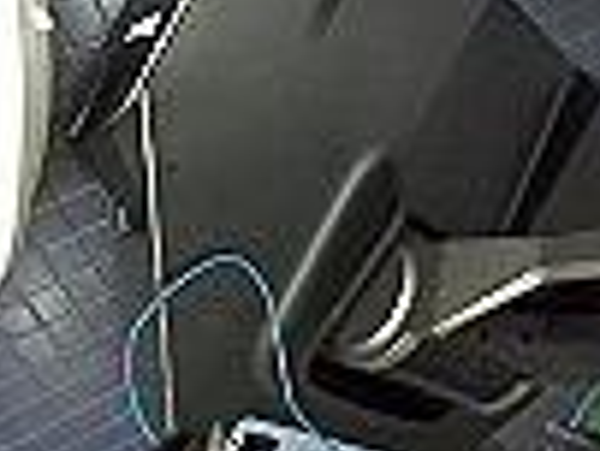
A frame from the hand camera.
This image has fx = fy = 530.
depth reading for point column 204, row 400: 45.8 cm
closer: point column 50, row 246 or point column 187, row 394: point column 187, row 394
closest between point column 377, row 14 and point column 442, row 109: point column 377, row 14
